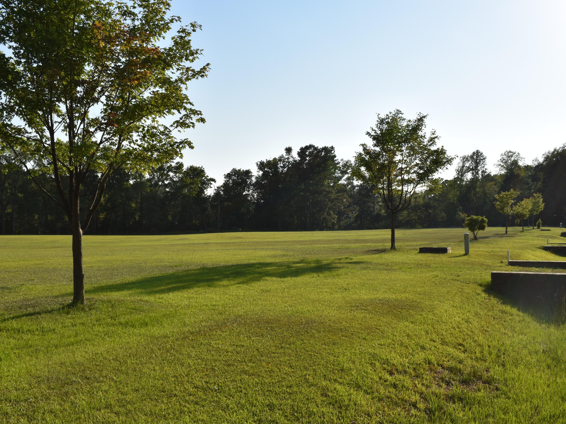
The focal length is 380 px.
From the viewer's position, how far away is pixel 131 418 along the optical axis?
427 cm

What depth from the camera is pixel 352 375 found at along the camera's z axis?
17.7 feet

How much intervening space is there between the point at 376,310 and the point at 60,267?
47.9 feet

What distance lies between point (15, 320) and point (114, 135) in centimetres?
447

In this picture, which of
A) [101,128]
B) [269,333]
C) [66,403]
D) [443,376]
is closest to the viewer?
[66,403]

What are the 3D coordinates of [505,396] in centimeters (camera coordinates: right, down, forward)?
(314, 262, 548)

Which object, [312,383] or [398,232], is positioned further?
[398,232]

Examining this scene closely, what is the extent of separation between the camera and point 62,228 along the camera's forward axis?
242 ft

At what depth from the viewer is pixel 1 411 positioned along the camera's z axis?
171 inches

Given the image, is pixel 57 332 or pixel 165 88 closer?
pixel 57 332

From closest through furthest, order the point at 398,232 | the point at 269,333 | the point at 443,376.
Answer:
the point at 443,376
the point at 269,333
the point at 398,232

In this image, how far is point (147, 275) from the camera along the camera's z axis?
1460 centimetres

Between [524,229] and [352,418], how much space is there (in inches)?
2723

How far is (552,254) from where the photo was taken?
949 inches

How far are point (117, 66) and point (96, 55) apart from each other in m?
0.48

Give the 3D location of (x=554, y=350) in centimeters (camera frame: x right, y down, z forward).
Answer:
(503, 258, 724)

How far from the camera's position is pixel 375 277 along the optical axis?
43.7 feet

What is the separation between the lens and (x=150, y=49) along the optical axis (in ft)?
28.5

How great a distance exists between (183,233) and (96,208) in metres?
71.2

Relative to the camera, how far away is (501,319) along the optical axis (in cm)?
890

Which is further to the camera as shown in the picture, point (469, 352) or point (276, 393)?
point (469, 352)

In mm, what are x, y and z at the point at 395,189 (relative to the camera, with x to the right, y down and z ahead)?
(8152, -1610, 27918)

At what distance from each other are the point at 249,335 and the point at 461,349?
3.76 m
